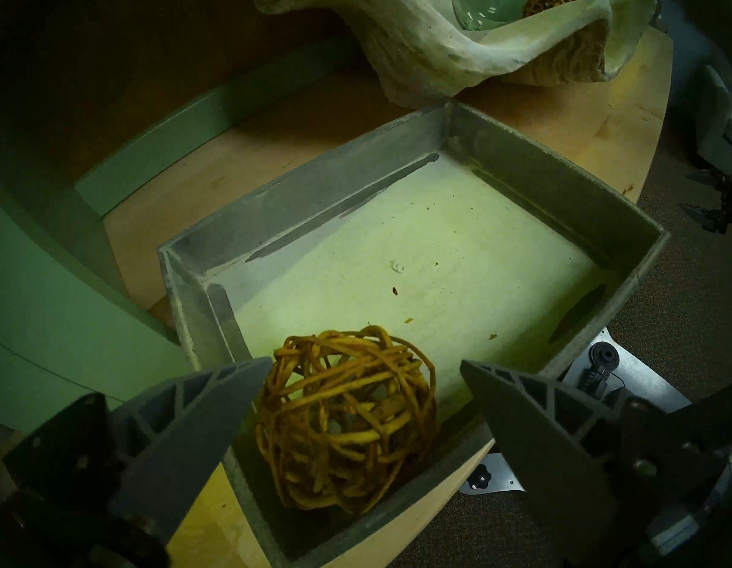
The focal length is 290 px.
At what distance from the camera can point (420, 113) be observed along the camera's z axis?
0.779ft

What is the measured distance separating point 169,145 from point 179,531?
0.39m

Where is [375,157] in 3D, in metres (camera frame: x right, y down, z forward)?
(0.008, -0.107, 0.241)

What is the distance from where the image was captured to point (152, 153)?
1.035 feet

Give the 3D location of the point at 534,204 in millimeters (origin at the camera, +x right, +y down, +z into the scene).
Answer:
(137, -65, 226)

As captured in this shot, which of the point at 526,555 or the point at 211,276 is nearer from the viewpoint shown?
the point at 211,276

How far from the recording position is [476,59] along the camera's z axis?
18.1 cm

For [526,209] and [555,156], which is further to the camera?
[526,209]

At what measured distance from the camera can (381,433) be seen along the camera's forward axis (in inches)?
4.13

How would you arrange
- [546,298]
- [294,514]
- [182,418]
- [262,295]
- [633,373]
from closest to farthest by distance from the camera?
[182,418]
[294,514]
[546,298]
[262,295]
[633,373]

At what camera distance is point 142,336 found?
0.472ft

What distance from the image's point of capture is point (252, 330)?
198 millimetres

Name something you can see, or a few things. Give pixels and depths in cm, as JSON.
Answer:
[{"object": "grey square tray", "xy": [522, 162], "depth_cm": 21.5}]

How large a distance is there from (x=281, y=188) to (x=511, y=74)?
0.964ft

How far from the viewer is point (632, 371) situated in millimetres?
743

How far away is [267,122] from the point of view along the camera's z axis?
359mm

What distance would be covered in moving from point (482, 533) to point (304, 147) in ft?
3.00

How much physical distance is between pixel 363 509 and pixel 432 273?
0.486 ft
